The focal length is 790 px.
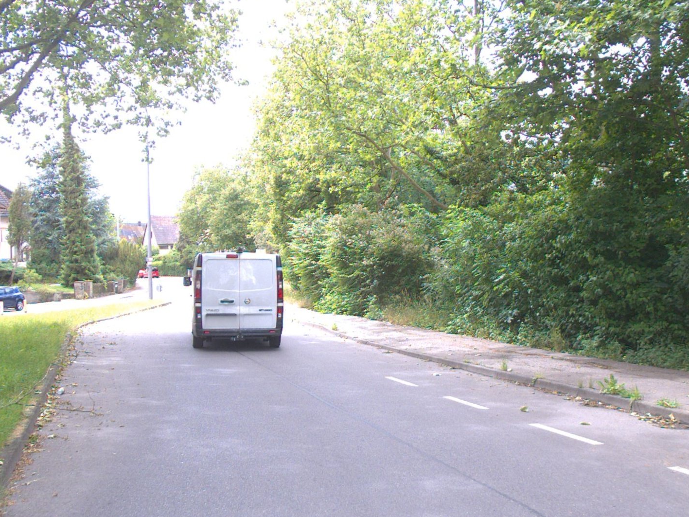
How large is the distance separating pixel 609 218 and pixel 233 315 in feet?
23.7

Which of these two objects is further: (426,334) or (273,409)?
(426,334)

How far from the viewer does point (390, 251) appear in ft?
80.5

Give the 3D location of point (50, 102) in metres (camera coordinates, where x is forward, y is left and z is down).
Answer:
(19.59, 7.28, -3.69)

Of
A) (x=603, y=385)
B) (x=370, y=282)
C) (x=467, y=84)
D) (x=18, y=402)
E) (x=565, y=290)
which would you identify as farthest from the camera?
(x=370, y=282)

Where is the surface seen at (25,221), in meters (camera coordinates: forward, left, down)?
(64.94, 26.21, -2.94)

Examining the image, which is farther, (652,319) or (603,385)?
(652,319)

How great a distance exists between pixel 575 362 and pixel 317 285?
66.0ft

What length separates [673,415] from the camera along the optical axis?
27.5 feet

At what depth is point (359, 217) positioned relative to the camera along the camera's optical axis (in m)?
27.7

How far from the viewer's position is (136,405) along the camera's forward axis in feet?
30.2

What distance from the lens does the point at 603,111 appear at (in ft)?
40.7

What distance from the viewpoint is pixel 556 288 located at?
14826mm

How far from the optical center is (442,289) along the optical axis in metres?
20.0

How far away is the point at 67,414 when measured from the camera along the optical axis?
8.66 m

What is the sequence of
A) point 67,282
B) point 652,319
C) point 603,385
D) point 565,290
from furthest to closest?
point 67,282 → point 565,290 → point 652,319 → point 603,385

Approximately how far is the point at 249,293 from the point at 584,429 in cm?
890

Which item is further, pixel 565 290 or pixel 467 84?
pixel 467 84

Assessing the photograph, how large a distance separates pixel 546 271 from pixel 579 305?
1.16 m

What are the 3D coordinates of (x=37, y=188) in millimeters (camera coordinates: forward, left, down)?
(77071, 29965, -6506)

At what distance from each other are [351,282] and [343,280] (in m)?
1.06

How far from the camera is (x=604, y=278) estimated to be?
13230mm

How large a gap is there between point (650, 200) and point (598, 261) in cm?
128
